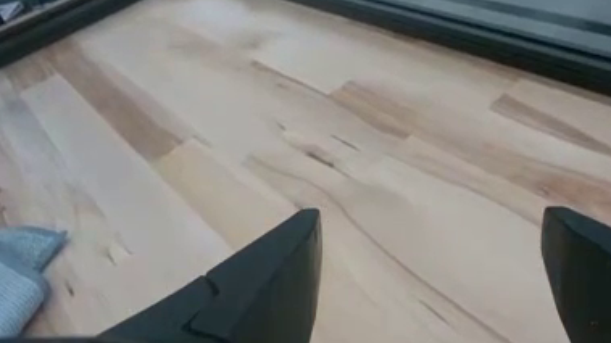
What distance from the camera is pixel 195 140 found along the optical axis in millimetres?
419

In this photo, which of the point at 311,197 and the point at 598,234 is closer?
the point at 598,234

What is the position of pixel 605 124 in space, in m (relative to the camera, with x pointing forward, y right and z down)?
(0.289, 0.179, -0.027)

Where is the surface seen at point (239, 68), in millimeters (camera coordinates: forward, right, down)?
(489, -59, -95)

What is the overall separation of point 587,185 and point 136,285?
0.847 ft

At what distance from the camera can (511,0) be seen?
2146 mm

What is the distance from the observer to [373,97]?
0.387m

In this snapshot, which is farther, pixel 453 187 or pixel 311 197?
pixel 311 197

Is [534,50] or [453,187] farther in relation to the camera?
[534,50]

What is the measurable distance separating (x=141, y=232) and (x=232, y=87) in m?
0.161

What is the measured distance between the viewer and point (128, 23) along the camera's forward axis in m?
0.670

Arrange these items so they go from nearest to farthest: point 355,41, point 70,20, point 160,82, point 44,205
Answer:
1. point 44,205
2. point 355,41
3. point 160,82
4. point 70,20

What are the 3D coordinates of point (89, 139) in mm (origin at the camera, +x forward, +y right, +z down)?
(473, -181, -28)

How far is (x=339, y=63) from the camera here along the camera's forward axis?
1.441 ft

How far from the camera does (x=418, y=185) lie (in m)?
0.305

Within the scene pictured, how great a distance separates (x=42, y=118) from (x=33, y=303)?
259 mm

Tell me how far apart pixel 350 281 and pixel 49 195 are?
0.868 ft

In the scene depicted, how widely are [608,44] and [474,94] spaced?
1.702m

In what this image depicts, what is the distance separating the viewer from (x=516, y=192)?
0.904 ft

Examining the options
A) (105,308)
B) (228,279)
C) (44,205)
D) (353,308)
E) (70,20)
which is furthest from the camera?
(70,20)

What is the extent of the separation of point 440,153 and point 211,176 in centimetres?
16.0

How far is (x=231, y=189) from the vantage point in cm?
36.0

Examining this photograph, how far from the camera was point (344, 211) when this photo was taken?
30.9 cm
